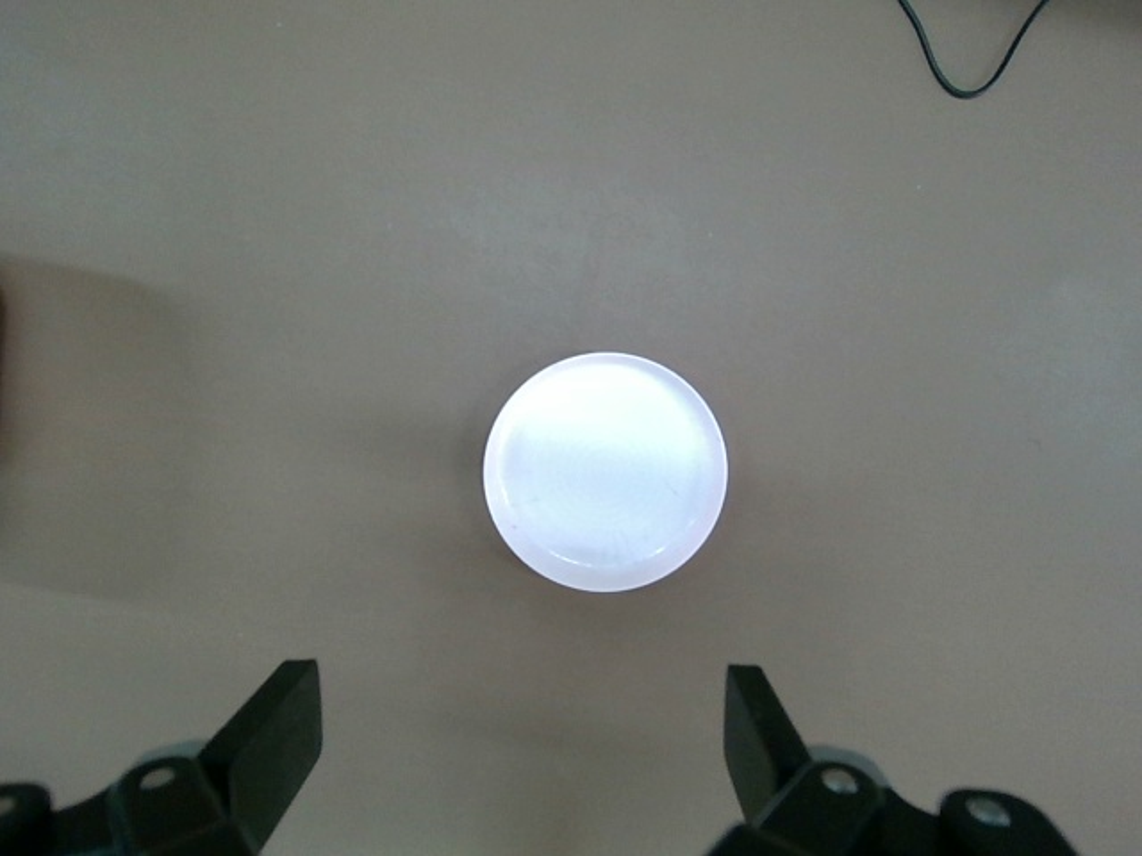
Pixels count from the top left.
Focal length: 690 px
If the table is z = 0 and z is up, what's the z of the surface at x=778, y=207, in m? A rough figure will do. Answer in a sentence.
Measured up from the table, the surface at x=778, y=207 is at 0.00 m.
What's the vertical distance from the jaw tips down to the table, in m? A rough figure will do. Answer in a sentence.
The fingertips are 0.38 m off the table.
